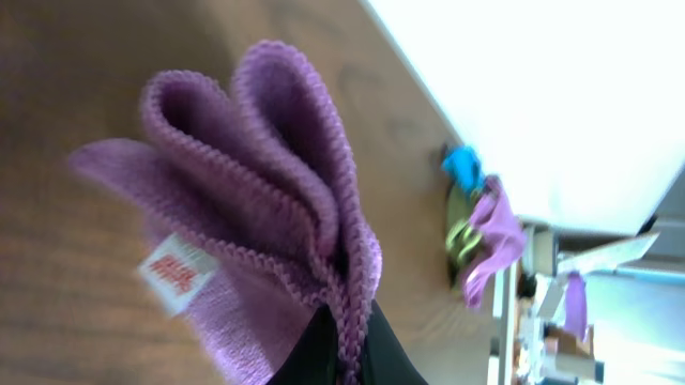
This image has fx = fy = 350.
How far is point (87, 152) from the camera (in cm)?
15.4
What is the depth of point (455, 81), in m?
0.526
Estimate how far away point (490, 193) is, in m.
0.574
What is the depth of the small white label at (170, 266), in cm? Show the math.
True span: about 3.1 cm
Opposite edges: (154, 250), (197, 291)
Span in pixels = sqrt((197 - 154)^2 + (291 - 250)^2) = 59 px
Depth = focal length * true span / span in pixels = 350 * 3.1 / 59 = 18.4 cm
